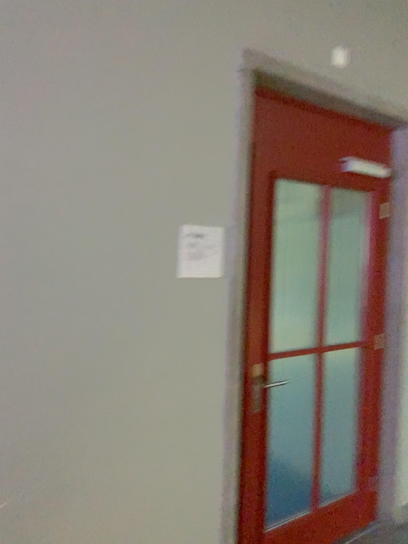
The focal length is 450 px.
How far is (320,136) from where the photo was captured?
2.35 meters

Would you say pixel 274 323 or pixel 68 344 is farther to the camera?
pixel 274 323

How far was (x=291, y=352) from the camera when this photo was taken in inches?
89.6

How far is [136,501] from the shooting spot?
170cm

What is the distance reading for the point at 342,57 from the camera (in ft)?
7.56

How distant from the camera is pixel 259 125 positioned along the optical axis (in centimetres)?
208

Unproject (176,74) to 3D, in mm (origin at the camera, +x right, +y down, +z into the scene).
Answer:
(-103, -736, 1734)

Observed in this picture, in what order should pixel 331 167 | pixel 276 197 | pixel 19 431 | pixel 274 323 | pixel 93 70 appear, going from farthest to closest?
pixel 276 197 → pixel 331 167 → pixel 274 323 → pixel 93 70 → pixel 19 431

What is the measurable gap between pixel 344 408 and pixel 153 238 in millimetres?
1894

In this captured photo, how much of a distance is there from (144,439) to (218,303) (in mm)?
607

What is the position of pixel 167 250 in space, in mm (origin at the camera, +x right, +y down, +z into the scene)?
(-137, -59, 1751)

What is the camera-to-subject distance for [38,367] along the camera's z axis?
4.83ft

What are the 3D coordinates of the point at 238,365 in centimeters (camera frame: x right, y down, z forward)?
(16, 44, 202)

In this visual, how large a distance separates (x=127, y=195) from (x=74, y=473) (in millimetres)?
990

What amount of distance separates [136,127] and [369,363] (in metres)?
2.03

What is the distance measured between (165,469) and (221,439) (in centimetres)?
28

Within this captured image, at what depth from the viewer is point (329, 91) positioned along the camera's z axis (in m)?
2.21

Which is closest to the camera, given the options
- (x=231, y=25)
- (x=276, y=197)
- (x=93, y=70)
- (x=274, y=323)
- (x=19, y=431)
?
(x=19, y=431)

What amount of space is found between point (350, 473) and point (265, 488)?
87 cm

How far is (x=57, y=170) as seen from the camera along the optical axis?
1483 mm

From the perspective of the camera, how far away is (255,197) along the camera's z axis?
2.06 m

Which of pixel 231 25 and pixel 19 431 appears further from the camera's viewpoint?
pixel 231 25

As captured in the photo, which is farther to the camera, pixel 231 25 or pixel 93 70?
pixel 231 25
